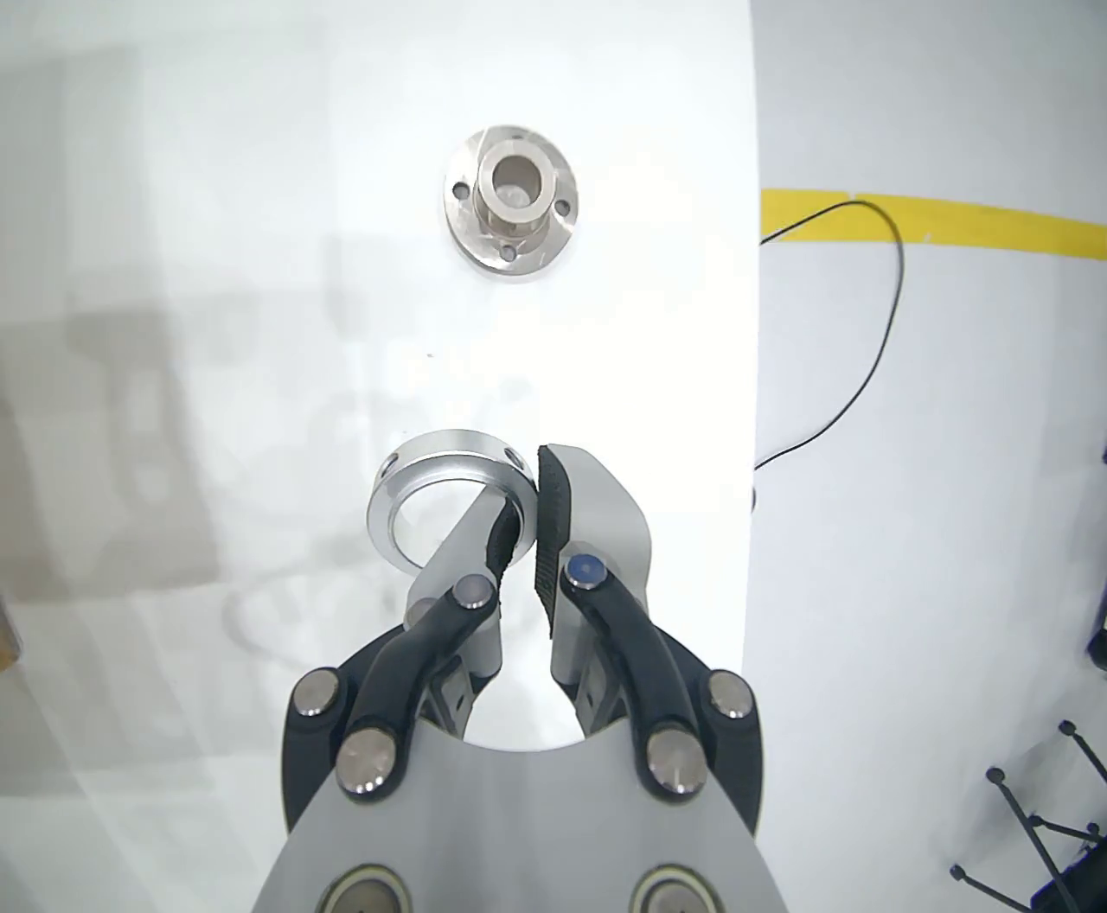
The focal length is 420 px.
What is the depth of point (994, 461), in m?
1.009
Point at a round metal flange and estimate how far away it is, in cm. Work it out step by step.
Position in the image: (508, 194)
Edge pixels: (510, 125), (510, 273)
Size in the image = 273 - 125 = 148 px
Real size ~ 6.5 cm
Depth = focal length * real size / size in the image = 420 * 6.5 / 148 = 18.4 cm
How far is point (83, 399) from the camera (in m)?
0.171
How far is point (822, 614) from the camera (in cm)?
90.6
